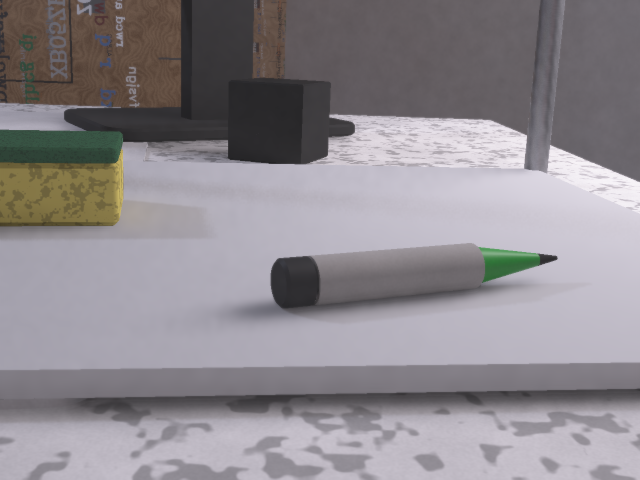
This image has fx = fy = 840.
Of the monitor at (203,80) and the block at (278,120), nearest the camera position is the block.
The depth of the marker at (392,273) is 24.5 cm.
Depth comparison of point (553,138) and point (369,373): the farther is point (553,138).
